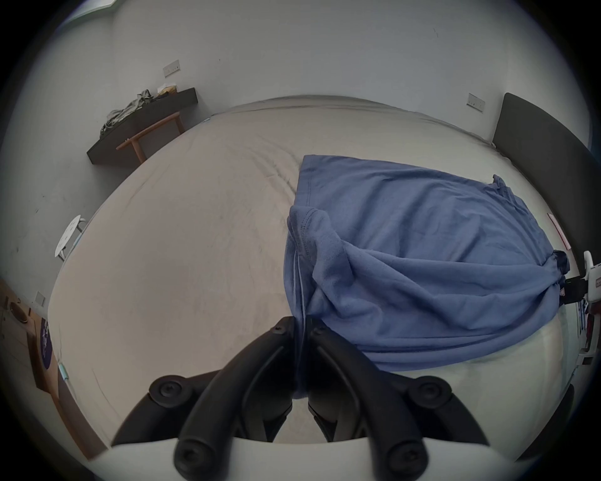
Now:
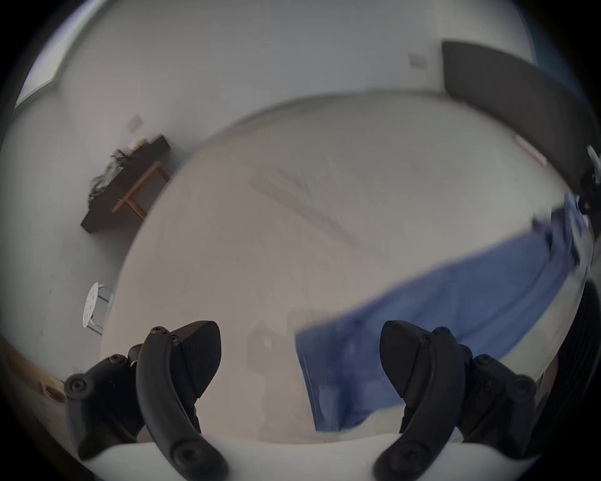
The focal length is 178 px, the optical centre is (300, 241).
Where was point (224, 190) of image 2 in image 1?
[218, 161]
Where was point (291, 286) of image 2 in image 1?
[233, 322]
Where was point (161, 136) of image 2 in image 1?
[193, 90]
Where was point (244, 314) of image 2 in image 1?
[168, 328]
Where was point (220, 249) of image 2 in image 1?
[178, 230]
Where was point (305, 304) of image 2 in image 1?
hidden
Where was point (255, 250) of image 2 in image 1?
[212, 248]
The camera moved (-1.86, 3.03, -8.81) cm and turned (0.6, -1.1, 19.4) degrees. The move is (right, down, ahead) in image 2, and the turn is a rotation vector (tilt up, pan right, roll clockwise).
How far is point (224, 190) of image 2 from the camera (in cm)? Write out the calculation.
Match in image 1: (218, 161)
Lens distortion: too large to triangulate
Estimated depth ≈ 43.3 cm
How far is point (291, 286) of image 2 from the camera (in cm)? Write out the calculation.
Match in image 1: (233, 322)
Lens distortion: too large to triangulate
Estimated depth ≈ 23.3 cm
